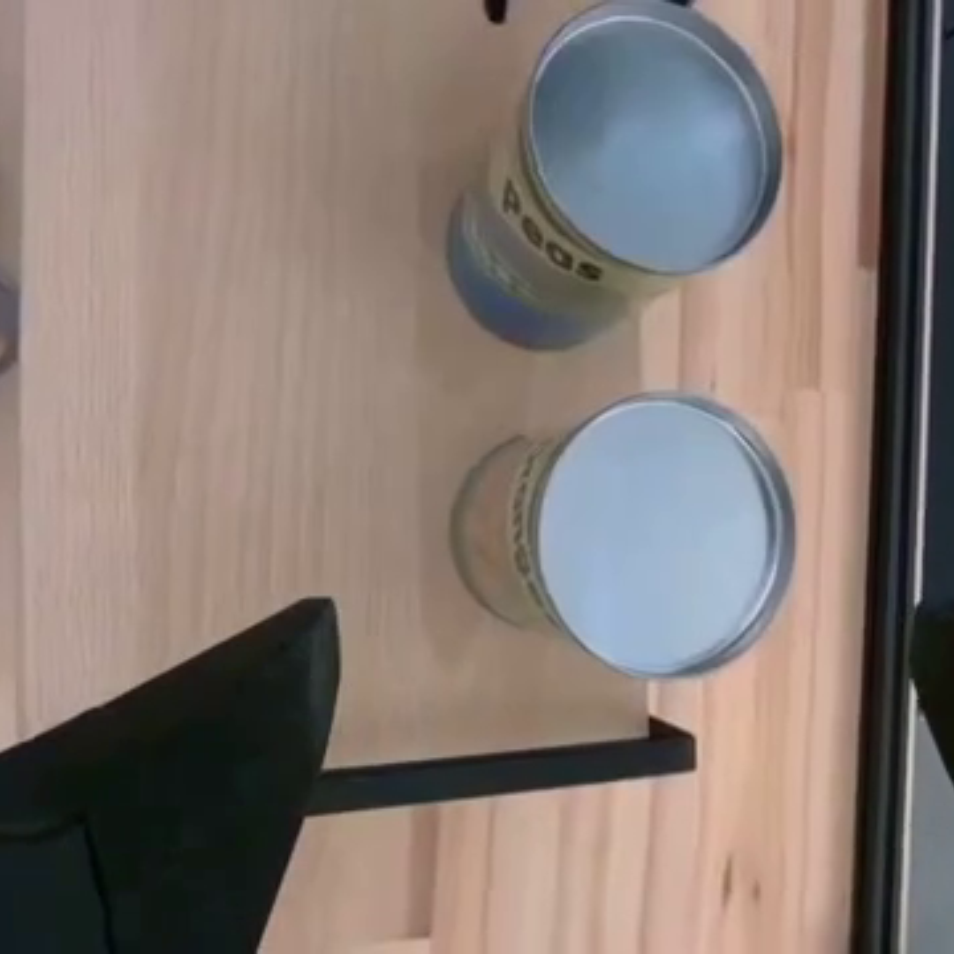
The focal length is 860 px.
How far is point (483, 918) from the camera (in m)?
0.428
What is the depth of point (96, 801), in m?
0.059
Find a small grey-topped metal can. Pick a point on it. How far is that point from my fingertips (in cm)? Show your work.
Where the fingertips would meet: at (640, 630), depth ≈ 10.9 cm
Small grey-topped metal can: at (621, 197), depth ≈ 20.7 cm
Ahead = object depth - fingertip depth = 20.7 - 10.9 = 9.8 cm
Right of the fingertips ≈ 0.5 cm
Down from the fingertips ≈ -8.7 cm
Distance = sqrt(ahead^2 + right^2 + down^2) = sqrt(9.8^2 + 0.5^2 + (-8.7)^2) = 13.1 cm
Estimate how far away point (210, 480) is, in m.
0.260
